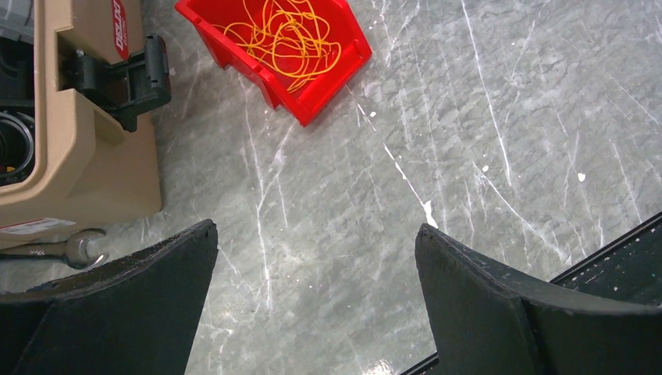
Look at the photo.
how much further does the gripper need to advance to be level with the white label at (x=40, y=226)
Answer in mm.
89 millimeters from the fingertips.
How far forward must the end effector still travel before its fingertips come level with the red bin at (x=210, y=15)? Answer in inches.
Around 12.4 inches to go.
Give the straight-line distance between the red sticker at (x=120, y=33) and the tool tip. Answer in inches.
About 13.9 inches straight-line.
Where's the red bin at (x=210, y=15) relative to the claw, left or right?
Left.
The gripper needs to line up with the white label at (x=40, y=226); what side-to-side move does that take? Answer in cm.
Something like 27.0 centimeters to the left.
